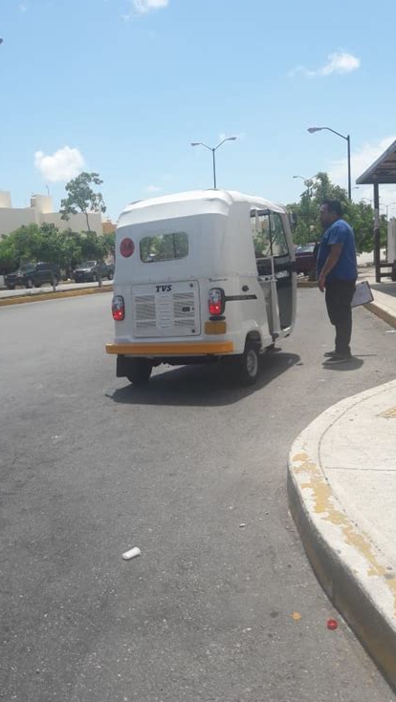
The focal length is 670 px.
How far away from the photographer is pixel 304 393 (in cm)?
713

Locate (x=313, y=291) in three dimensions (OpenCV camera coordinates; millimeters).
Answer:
(3776, -1945, 22112)

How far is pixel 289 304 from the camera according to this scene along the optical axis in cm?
951

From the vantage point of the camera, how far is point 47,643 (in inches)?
113

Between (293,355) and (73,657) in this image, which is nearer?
(73,657)

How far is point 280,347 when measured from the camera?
1073 centimetres

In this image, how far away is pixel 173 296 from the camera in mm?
7595

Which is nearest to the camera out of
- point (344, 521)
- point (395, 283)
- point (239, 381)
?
point (344, 521)

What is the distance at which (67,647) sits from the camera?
2.83 m

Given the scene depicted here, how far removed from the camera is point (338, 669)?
8.49 feet

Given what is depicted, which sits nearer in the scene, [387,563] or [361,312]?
[387,563]

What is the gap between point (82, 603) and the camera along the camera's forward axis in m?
3.17

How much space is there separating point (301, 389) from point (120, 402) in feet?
6.58

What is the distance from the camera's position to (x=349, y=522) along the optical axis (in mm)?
3376

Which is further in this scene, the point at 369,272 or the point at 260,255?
the point at 369,272

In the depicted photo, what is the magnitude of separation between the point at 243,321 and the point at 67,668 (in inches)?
210

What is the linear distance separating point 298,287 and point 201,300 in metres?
17.2

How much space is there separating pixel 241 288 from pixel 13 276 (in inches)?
1526

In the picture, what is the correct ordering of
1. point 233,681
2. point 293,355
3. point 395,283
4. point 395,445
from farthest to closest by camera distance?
point 395,283 > point 293,355 > point 395,445 > point 233,681

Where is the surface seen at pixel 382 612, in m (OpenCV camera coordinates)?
(0.70, 1.00, 2.58)

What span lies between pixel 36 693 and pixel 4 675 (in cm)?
21

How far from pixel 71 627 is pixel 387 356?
22.0 feet

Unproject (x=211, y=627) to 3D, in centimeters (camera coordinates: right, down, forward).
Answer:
(6, 120, 291)
